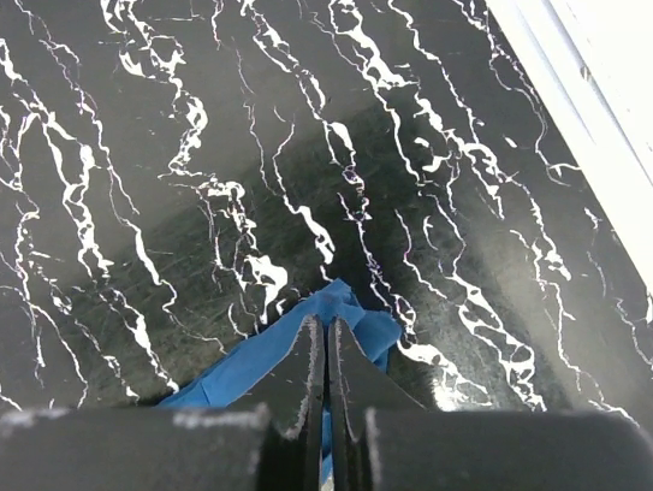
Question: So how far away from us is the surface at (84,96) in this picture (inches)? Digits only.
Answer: 16.5

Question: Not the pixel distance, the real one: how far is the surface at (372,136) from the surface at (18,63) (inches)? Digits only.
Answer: 12.8

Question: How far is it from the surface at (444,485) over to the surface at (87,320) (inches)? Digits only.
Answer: 17.5

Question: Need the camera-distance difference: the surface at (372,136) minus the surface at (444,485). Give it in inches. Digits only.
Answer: 14.0

